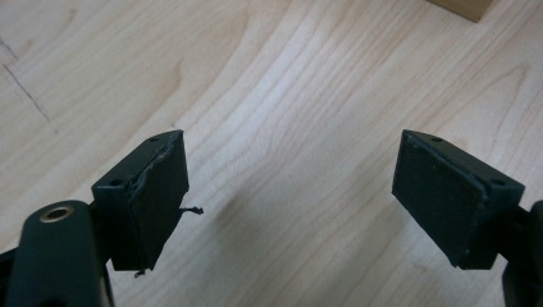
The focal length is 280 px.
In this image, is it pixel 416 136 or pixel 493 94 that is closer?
pixel 416 136

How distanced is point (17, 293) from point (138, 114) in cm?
11.1

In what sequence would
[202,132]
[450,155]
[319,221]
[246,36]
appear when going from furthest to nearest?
1. [246,36]
2. [202,132]
3. [319,221]
4. [450,155]

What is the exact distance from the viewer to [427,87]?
12.6 centimetres

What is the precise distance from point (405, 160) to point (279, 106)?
0.217 ft

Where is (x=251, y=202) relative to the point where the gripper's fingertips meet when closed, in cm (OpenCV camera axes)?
(-1.8, 1.8, 0.4)

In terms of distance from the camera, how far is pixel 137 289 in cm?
10.8

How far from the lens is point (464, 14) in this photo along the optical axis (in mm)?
136

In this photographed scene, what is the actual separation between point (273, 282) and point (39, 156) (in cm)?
13.1

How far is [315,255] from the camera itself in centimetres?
10.4

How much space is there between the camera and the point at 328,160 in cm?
11.8

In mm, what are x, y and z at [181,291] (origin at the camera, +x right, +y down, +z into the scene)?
(-34, 53, 106)

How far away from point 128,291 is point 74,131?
86 millimetres

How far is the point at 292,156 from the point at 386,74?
0.060 metres

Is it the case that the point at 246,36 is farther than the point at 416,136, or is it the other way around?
the point at 246,36

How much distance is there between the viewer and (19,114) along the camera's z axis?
151mm

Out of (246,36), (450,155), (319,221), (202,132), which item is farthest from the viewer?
(246,36)

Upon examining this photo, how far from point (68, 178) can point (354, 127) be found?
135 millimetres

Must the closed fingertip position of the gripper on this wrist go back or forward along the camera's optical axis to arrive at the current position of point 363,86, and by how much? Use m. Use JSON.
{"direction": "forward", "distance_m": 0.018}

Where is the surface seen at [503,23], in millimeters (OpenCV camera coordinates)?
(113, -63, 134)

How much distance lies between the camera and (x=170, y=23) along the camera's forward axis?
164 mm

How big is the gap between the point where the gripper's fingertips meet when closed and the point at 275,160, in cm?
1.3

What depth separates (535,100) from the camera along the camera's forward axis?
0.383ft

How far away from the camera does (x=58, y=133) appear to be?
14.2 cm

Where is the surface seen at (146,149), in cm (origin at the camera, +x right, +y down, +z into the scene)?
(-3.4, -0.1, 7.7)

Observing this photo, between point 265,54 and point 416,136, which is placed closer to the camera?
point 416,136

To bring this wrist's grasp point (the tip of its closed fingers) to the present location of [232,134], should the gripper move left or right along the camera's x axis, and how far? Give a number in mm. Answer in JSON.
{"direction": "left", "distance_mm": 28}
